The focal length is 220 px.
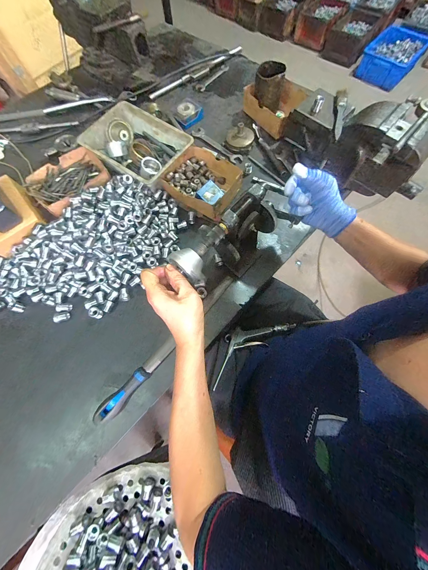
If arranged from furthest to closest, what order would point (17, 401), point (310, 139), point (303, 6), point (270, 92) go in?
point (303, 6), point (270, 92), point (310, 139), point (17, 401)

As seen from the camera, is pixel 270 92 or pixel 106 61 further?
pixel 106 61

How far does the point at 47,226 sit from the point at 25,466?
0.472 metres

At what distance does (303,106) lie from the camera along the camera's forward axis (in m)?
0.494

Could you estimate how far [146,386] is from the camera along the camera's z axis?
1.354 feet

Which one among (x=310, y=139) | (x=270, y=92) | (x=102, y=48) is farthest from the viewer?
(x=102, y=48)

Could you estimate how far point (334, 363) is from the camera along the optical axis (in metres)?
0.448

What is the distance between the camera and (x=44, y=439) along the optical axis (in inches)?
15.60

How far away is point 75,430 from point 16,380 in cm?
16.5

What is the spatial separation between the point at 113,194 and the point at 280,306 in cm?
49.2

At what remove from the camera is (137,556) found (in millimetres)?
350

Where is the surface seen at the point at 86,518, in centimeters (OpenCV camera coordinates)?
(-22.7, 41.7, 38.8)

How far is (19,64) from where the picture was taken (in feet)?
4.506

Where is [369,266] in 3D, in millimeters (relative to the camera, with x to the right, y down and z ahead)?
(290, -35, 407)

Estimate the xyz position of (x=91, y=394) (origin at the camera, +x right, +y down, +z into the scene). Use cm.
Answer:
(-23.3, 20.8, 41.6)

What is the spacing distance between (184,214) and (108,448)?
498mm

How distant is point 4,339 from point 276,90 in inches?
34.80

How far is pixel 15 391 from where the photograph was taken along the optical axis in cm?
42.9

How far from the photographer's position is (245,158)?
1.953 feet

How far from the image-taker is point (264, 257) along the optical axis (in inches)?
19.54

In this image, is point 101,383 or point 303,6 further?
point 303,6

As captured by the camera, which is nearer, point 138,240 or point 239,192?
point 138,240

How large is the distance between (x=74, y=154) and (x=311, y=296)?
3.633 feet
